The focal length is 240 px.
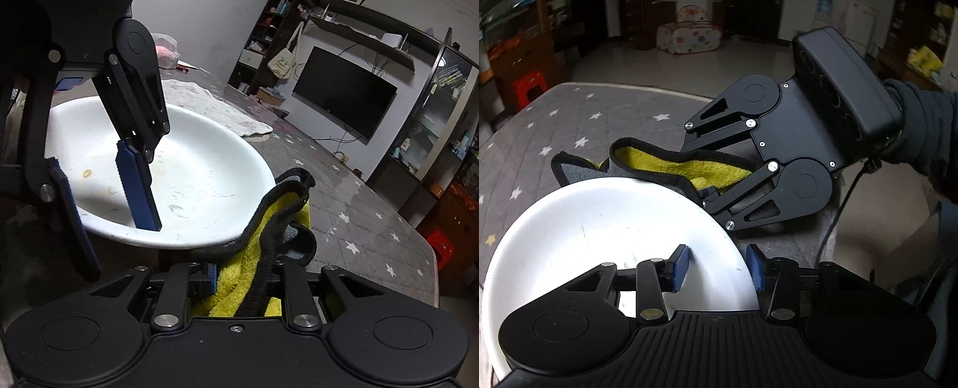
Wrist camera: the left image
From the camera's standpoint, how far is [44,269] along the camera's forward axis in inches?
3.97

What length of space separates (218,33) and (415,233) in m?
2.61

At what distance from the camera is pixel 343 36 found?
197.7 centimetres

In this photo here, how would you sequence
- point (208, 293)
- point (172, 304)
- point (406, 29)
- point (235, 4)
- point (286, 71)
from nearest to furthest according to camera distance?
point (172, 304) < point (208, 293) < point (406, 29) < point (235, 4) < point (286, 71)

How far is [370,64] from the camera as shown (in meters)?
1.89

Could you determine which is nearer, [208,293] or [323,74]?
[208,293]

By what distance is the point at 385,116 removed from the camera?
190.5cm

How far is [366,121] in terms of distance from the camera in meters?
2.04

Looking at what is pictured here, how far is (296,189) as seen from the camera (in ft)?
0.47

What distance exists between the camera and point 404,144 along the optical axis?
5.065ft

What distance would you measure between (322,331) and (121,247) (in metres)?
0.14

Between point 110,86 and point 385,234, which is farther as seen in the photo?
point 385,234

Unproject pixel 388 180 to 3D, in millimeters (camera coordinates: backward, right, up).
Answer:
(-1885, 1379, 120)

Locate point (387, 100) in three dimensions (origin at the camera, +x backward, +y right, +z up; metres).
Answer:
(-1.836, 1.433, 0.904)

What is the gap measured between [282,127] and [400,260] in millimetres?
458

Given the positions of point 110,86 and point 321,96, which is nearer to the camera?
point 110,86

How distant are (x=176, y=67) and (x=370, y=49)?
220.0 cm

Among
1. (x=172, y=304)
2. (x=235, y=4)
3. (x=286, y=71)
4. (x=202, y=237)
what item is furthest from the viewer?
(x=286, y=71)

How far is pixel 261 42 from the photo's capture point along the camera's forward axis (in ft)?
7.88

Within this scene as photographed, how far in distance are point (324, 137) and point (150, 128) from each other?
8.323ft

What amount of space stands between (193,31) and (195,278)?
101.89 inches

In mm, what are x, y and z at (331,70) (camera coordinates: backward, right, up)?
(-2153, 995, 1318)

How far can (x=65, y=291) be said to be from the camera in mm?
100
